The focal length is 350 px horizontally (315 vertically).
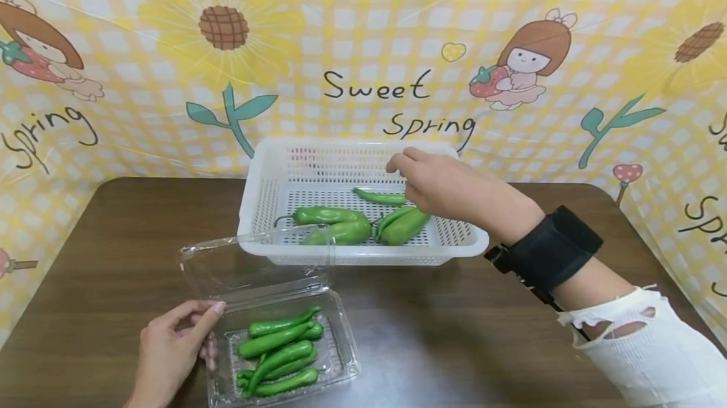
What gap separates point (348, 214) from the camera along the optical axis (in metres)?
0.597

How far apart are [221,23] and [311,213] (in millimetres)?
314

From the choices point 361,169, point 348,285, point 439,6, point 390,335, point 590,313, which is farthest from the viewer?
point 361,169

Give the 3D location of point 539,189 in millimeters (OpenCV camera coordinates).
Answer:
(372, -34, 759)

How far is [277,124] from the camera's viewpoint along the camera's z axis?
0.586 m

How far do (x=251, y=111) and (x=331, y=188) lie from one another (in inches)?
8.29

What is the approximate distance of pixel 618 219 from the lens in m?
0.697

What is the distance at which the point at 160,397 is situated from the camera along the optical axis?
0.328 metres

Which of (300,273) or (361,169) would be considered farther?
(361,169)

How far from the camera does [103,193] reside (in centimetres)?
67.4

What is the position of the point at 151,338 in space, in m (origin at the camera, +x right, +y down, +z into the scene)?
(-0.229, 0.162, 0.358)

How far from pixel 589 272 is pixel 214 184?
2.084 feet

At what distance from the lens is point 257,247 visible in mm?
451

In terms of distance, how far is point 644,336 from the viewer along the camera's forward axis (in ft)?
0.913

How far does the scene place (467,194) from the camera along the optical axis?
13.31 inches

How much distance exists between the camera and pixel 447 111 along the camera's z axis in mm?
596

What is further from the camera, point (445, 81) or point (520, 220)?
point (445, 81)

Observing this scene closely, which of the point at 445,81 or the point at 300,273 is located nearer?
the point at 300,273

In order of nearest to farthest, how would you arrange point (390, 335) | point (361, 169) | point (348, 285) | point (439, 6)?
point (439, 6)
point (390, 335)
point (348, 285)
point (361, 169)

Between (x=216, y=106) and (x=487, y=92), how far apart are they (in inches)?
16.23

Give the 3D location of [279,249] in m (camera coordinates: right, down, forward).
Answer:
(-0.112, 0.068, 0.459)

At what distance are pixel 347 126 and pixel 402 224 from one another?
0.206 meters

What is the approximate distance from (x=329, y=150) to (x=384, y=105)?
136 mm
